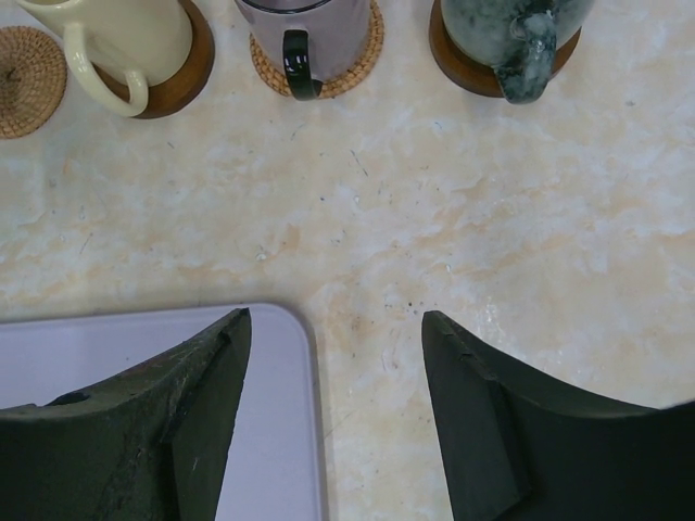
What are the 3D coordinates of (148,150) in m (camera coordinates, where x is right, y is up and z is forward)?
(-0.160, 0.092, 0.340)

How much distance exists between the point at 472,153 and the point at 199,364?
0.27m

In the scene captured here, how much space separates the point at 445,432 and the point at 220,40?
1.142 feet

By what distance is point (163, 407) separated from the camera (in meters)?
0.08

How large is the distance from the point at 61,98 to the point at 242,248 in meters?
0.20

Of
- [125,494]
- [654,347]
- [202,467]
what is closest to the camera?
[125,494]

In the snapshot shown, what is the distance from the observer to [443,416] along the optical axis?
120 millimetres

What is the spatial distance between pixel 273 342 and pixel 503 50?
0.25 m

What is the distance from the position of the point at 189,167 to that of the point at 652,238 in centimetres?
34.5

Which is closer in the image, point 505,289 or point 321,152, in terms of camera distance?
point 505,289

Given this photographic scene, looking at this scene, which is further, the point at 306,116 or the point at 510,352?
the point at 306,116

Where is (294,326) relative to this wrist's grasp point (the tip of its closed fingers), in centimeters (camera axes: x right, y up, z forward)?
(-3.4, -2.5, 15.7)

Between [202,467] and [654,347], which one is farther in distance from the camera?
[654,347]

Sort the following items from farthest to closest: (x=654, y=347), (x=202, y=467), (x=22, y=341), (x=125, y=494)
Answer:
(x=22, y=341) → (x=654, y=347) → (x=202, y=467) → (x=125, y=494)

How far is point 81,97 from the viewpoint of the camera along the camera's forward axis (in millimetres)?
352

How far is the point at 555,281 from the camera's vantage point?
297mm

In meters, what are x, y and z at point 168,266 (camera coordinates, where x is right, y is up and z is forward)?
(-0.138, -0.002, 0.327)

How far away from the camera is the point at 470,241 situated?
306 millimetres

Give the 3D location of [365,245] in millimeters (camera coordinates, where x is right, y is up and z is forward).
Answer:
(13, 13, 314)

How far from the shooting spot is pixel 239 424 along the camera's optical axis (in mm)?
305

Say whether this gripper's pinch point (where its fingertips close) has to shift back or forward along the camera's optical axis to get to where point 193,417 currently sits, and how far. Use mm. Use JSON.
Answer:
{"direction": "back", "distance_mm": 55}

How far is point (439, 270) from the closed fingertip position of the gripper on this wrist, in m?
0.17

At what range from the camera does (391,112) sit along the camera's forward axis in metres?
0.32

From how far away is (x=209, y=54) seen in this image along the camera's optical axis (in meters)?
0.34

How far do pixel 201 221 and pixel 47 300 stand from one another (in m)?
0.14

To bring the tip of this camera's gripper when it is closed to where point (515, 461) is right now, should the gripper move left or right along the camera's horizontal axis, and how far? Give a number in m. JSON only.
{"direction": "right", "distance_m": 0.033}

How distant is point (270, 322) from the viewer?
0.31 m
